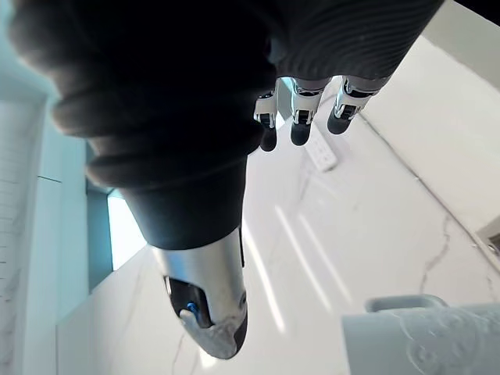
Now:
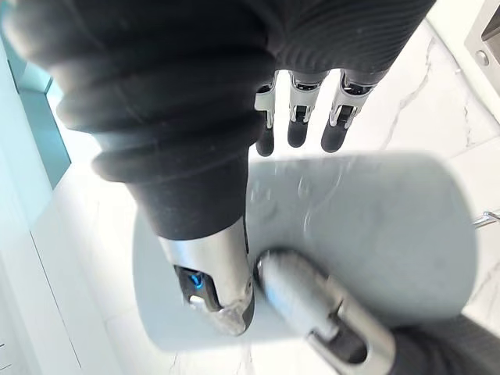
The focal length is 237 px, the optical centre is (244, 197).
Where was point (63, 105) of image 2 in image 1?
on the gripper
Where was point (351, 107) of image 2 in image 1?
on the gripper
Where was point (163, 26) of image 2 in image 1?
on the gripper
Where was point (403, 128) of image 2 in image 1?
[431, 284]
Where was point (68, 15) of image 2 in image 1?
on the gripper
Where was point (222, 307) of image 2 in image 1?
on the gripper
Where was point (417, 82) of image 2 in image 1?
[438, 244]
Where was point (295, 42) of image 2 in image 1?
on the gripper
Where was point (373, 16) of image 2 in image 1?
on the gripper
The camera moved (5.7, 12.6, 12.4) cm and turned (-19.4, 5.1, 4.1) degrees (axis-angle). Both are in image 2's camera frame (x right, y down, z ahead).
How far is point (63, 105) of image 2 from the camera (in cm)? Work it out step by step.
Same point in image 1: it moves with the camera, so can't triangulate
Depth: about 4.7 cm
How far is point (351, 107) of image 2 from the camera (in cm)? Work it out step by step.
Same point in image 1: it moves with the camera, so can't triangulate
Depth: about 14.1 cm
